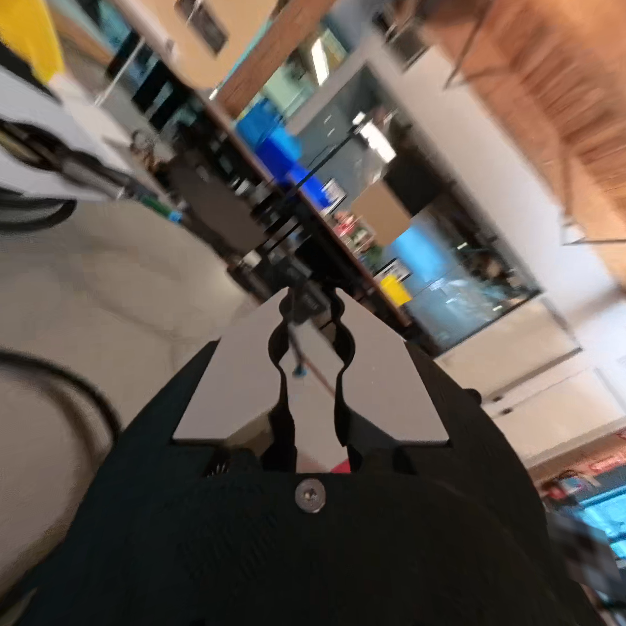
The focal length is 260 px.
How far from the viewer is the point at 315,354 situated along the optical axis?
540 millimetres

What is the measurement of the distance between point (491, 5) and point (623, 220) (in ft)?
9.048

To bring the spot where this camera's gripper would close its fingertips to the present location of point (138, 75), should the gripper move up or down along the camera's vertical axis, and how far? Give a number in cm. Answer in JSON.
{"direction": "up", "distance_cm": 244.9}

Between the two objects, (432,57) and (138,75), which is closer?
(138,75)

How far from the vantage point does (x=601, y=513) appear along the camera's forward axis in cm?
356.3

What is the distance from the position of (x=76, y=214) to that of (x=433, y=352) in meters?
4.284

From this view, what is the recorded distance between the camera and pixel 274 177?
5.776ft

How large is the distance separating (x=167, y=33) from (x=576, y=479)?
3954 millimetres

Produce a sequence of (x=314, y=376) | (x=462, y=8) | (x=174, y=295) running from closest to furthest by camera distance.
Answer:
(x=174, y=295)
(x=314, y=376)
(x=462, y=8)

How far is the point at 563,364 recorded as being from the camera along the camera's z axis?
3595mm

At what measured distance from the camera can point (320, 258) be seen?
6.012 feet

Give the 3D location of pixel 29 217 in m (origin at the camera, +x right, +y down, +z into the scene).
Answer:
(-0.244, -0.082, 0.226)

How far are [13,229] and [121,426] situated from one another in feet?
0.600

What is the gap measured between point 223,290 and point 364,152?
3.925 meters

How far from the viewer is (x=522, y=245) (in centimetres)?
339.1

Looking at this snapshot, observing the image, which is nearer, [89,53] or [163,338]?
[163,338]

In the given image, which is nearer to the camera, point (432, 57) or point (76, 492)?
point (76, 492)

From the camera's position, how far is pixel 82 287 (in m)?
0.223

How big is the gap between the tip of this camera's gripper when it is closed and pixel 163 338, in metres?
0.185

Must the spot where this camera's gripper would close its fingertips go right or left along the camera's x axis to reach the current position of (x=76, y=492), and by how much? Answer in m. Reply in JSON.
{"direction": "left", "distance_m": 0.130}

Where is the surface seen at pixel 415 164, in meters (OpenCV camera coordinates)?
(0.530, -0.772, 1.362)

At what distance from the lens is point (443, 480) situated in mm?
56

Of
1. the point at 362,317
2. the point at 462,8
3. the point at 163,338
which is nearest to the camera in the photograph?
the point at 362,317

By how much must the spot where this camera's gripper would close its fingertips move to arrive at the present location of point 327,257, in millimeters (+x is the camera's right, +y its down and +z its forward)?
(98, -365, 1647)

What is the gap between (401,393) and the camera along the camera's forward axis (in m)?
0.075

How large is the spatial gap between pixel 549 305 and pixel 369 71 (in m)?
3.838

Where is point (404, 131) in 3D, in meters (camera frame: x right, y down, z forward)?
(1.213, -2.402, 3.470)
